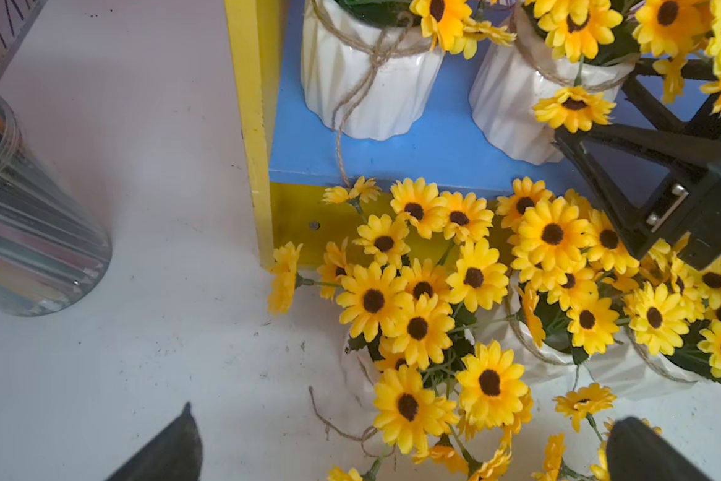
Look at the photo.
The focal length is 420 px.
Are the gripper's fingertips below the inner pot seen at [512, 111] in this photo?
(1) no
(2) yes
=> (2) yes
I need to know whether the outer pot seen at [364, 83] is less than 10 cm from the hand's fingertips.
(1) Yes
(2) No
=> (2) No
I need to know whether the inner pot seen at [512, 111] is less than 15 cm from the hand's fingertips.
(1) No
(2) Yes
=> (1) No
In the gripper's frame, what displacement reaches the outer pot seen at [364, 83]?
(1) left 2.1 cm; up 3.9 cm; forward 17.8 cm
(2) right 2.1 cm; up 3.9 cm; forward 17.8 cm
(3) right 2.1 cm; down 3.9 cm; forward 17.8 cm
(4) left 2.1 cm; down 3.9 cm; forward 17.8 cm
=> (1) left 2.1 cm; up 3.9 cm; forward 17.8 cm
